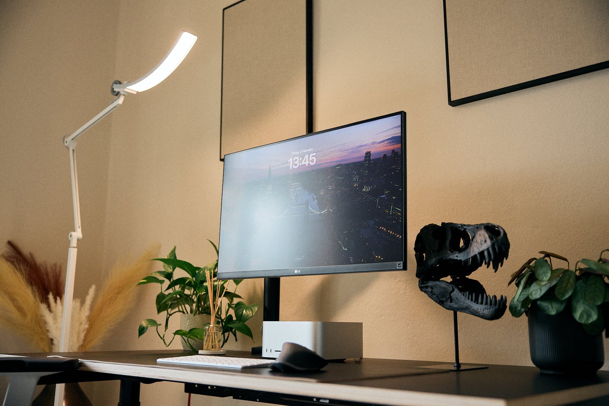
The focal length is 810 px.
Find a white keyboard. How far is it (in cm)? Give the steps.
Location: (217, 361)
Endpoints: (157, 359), (272, 362)
Apparent size = √((272 - 157)² + (362 - 359)²) = 115 px
Actual size ≈ 25.6 cm
Distance from the camera = focal length · actual size / apparent size = 810 · 25.6 / 115 = 180.3 cm
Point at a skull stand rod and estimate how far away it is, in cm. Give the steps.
Location: (456, 361)
Endpoints: (454, 370), (455, 310)
Apparent size = √((455 - 454)² + (370 - 310)²) = 60 px
Actual size ≈ 13.6 cm
Distance from the camera = focal length · actual size / apparent size = 810 · 13.6 / 60 = 183.6 cm
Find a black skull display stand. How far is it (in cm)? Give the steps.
Location: (459, 265)
Endpoints: (456, 224), (469, 368)
Apparent size = √((469 - 456)² + (368 - 224)²) = 145 px
Actual size ≈ 33.7 cm
Distance from the camera = focal length · actual size / apparent size = 810 · 33.7 / 145 = 188.3 cm
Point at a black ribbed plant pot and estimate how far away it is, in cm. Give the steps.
Location: (562, 344)
Endpoints: (528, 322), (600, 367)
Apparent size = √((600 - 528)² + (367 - 322)²) = 85 px
Actual size ≈ 17.9 cm
Distance from the camera = focal length · actual size / apparent size = 810 · 17.9 / 85 = 170.6 cm
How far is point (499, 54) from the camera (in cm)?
218.1
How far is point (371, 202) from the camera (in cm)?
200.9
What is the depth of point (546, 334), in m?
1.727
